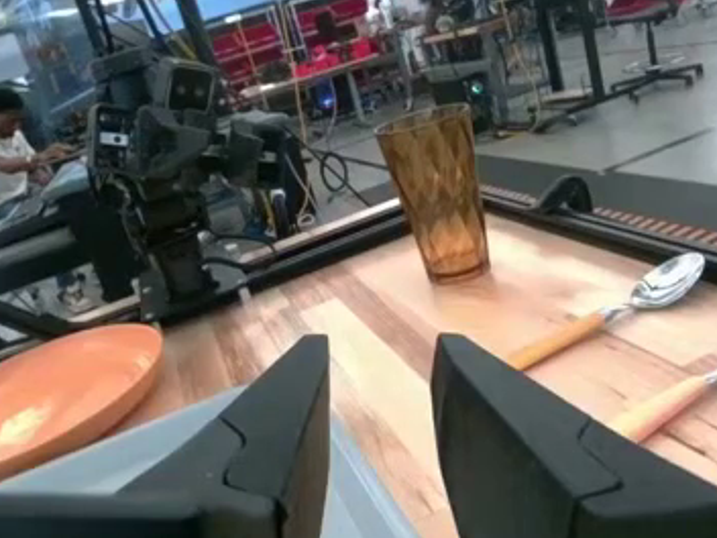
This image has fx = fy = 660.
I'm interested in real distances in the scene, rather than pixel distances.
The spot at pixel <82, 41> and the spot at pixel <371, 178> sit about three hundred eighty-seven centimetres from each other.
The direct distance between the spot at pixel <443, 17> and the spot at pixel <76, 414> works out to five hundred ten centimetres.
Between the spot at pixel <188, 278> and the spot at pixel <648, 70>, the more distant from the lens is the spot at pixel <648, 70>.
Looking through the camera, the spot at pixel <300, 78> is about four hundred ninety centimetres away.
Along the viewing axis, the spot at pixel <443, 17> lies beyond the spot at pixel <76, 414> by four hundred fifty-six centimetres.
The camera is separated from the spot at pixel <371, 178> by four hundred eighty-seven centimetres.
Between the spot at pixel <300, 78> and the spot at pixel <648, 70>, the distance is two hundred seventy-five centimetres.
